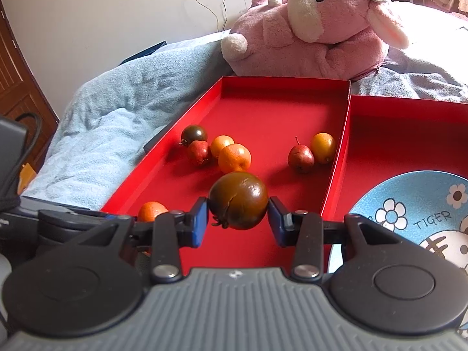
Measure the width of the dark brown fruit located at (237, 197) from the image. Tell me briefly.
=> I'd put it at 1.3 in.
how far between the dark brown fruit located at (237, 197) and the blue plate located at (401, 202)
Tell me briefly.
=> Around 7.7 in.
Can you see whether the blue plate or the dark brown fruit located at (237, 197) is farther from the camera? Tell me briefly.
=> I'd go with the blue plate.
